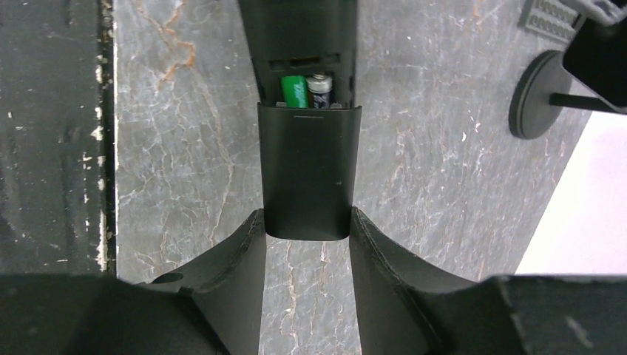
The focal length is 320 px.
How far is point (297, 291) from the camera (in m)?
0.325
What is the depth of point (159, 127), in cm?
19.9
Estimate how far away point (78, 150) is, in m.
0.181
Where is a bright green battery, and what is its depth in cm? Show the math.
Location: (293, 83)
Opposite edges: (293, 76), (296, 106)
Span in pixels = √((296 − 293)² + (106 − 76)²) = 30 px
True span ≈ 1.1 cm
Distance = focal length × true span / span in pixels = 320 × 1.1 / 30 = 11.7 cm
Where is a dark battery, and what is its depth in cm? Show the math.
Location: (319, 81)
Opposite edges: (318, 73), (322, 108)
Span in pixels = √((322 − 318)² + (108 − 73)²) = 35 px
True span ≈ 1.3 cm
Distance = focal length × true span / span in pixels = 320 × 1.3 / 35 = 11.9 cm
